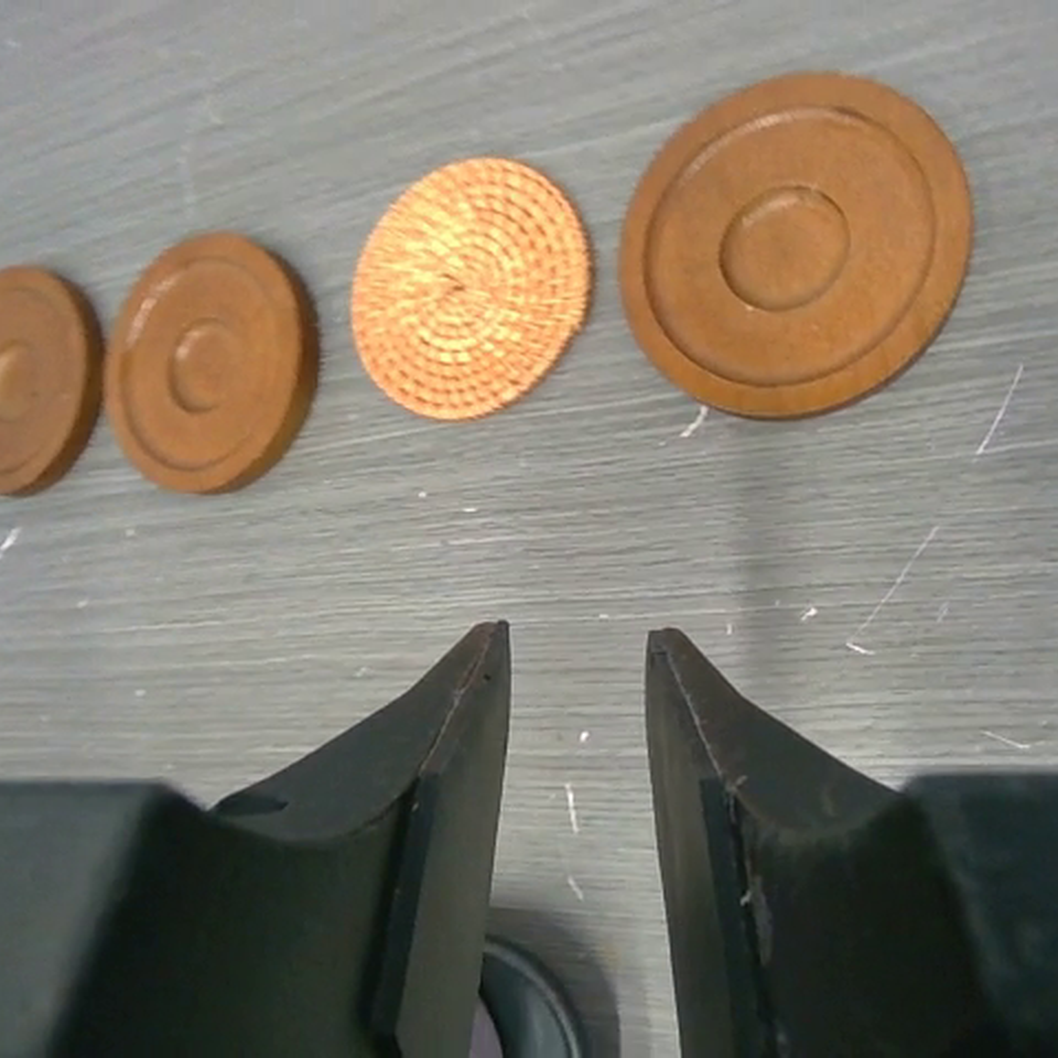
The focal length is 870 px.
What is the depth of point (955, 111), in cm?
26.1
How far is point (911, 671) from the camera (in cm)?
25.6
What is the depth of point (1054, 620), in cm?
24.2
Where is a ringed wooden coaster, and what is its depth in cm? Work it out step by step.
Pixel: (799, 241)
Opposite edges: (622, 244), (970, 244)
Apparent size = 970 - 622 = 348 px
Real size ~ 10.7 cm
Distance = focal length * real size / apparent size = 870 * 10.7 / 348 = 26.8 cm
